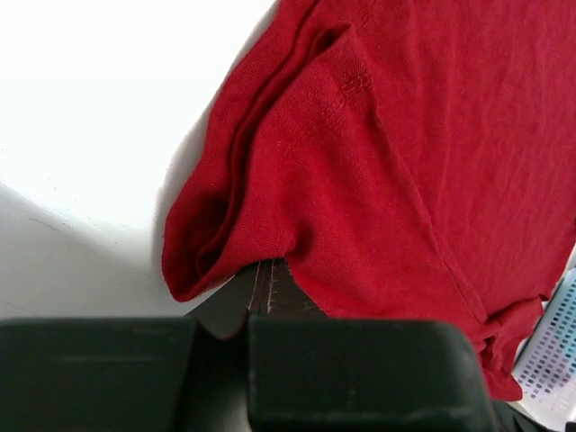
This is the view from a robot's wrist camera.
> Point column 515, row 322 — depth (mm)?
Approximately 456 mm.
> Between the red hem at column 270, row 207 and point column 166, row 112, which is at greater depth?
The red hem at column 270, row 207.
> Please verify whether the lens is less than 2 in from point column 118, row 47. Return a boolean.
False
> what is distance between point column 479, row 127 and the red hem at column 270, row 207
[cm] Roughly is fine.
Approximately 18 cm.
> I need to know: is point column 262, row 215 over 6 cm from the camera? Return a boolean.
True
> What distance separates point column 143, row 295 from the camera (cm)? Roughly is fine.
Approximately 12 cm.
